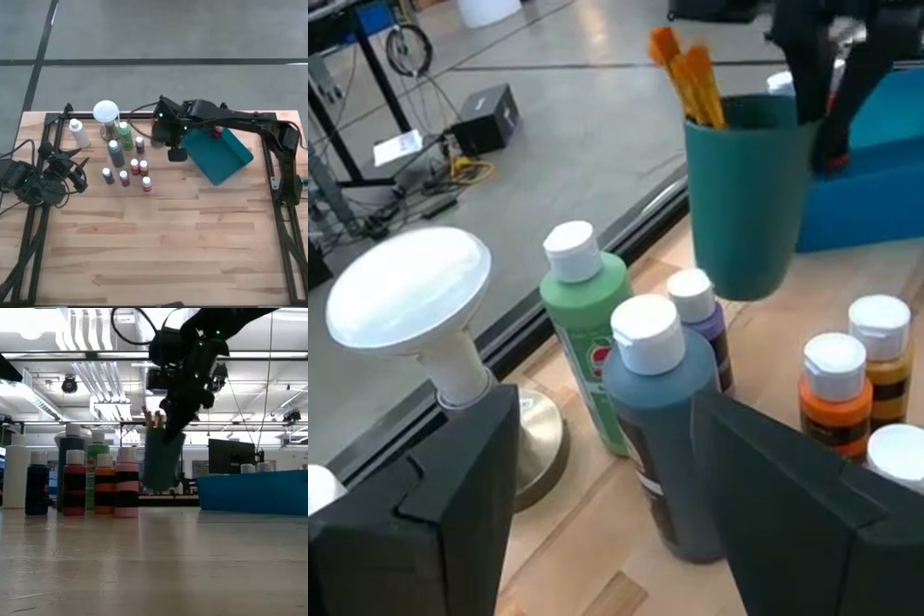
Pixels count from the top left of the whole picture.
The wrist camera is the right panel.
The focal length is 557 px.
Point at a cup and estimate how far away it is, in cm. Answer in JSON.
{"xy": [748, 190], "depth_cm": 32.9}
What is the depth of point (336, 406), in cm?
190.6
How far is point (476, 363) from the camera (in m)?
0.33
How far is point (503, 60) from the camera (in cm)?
462.6
